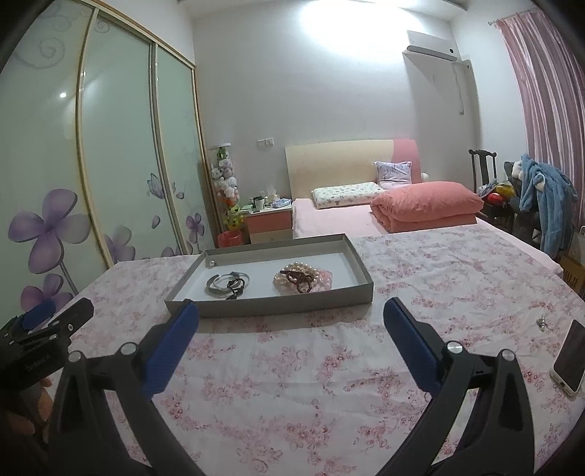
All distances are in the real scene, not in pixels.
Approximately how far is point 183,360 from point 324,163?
2243 millimetres

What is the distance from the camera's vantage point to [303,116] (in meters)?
2.111

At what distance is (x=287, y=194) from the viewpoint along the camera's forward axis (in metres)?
2.398

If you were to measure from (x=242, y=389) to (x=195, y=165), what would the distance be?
2242 mm

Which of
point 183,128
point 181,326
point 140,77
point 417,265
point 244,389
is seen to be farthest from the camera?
point 183,128

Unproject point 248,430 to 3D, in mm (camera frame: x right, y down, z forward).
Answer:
(-40, 178, 150)

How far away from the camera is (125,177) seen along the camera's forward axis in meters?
1.058

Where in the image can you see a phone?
(570,356)

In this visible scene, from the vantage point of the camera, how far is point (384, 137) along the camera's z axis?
84.72 inches

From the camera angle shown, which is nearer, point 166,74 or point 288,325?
point 288,325

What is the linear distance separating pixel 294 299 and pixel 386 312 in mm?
209

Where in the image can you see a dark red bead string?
(297, 277)

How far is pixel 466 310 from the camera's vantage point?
0.235 m

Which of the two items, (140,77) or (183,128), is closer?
(140,77)

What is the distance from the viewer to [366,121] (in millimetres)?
2104

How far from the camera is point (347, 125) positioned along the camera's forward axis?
2.129 metres

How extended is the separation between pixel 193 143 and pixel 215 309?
2192 mm

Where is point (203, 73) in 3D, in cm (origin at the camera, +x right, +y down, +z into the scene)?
(-101.3, -189.9, 190.8)

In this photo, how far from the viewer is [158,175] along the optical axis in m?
1.435
